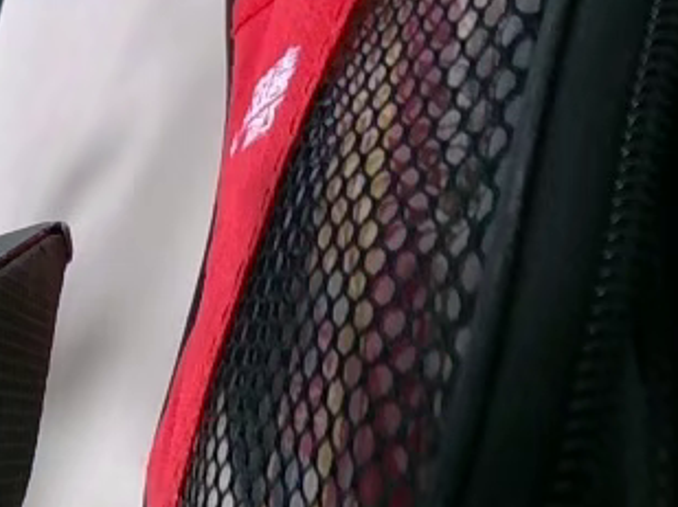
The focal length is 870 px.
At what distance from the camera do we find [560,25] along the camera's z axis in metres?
0.078

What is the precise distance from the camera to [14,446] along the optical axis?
0.087 m

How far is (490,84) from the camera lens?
80mm

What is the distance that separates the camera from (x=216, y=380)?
0.119 m

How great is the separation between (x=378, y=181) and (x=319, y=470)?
0.030 metres

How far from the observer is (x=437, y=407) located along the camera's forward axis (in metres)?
0.075

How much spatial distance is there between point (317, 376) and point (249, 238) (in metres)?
0.044

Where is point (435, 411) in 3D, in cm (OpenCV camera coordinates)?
(0.8, 1.3, 7.5)

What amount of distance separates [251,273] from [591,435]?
0.187 feet

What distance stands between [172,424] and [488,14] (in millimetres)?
82

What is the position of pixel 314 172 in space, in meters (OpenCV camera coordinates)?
(-0.003, -0.010, 0.108)

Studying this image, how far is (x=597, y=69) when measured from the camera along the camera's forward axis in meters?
0.077

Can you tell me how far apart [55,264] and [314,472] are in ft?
0.127

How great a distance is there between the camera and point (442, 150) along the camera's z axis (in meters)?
0.083

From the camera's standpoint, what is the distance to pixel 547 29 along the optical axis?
0.078 meters

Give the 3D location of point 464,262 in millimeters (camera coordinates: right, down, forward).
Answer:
(11, 1, 77)

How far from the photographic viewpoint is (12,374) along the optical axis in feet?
0.278
